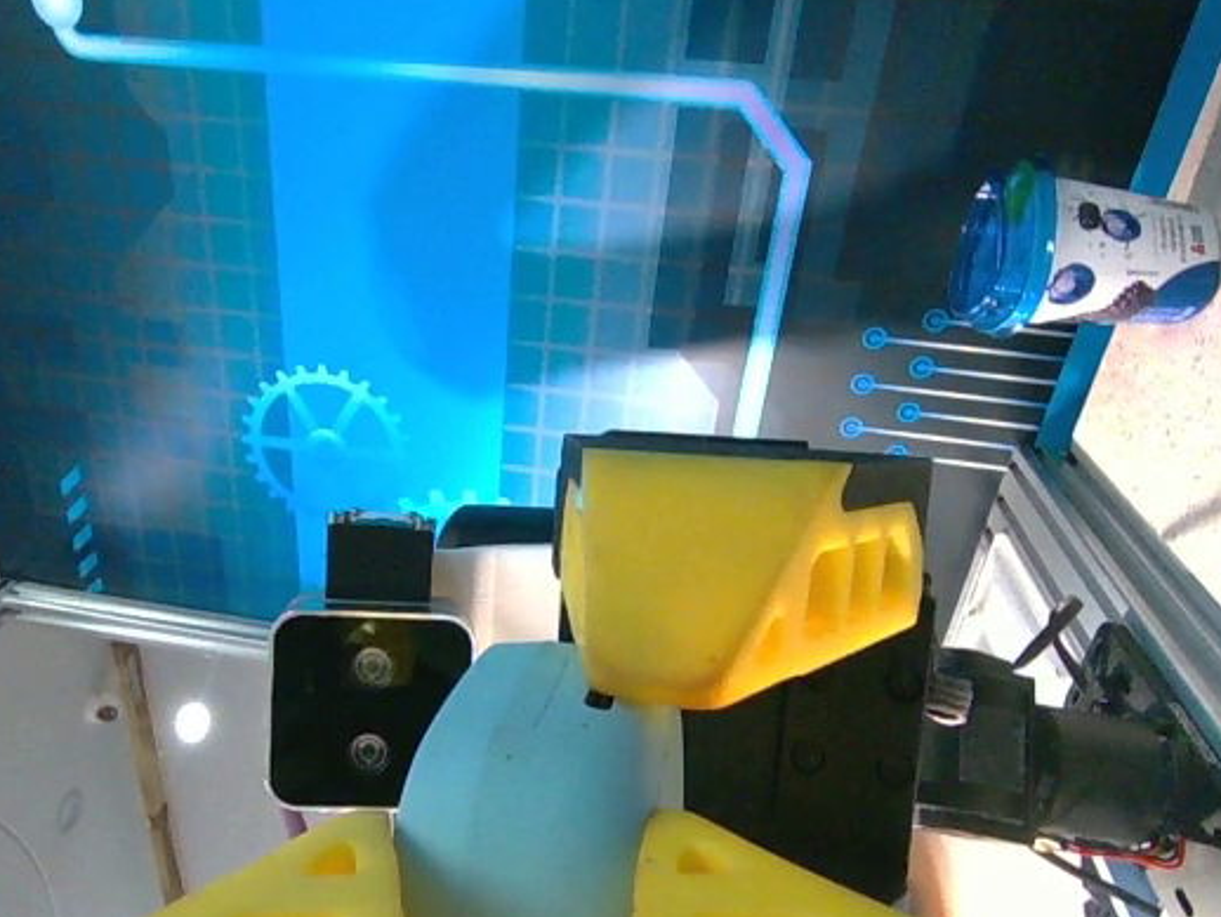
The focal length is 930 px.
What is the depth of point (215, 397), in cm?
81.7
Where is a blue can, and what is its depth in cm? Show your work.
Location: (1085, 246)
Edge pixels: (1075, 321), (1108, 188)
Apparent size = sqrt((1108 - 1075)**2 + (321 - 188)**2) = 137 px
Physical size ~ 7.2 cm
Distance = focal length * physical size / apparent size = 930 * 7.2 / 137 = 48.9 cm
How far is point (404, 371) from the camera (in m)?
0.771
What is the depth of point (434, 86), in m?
0.656
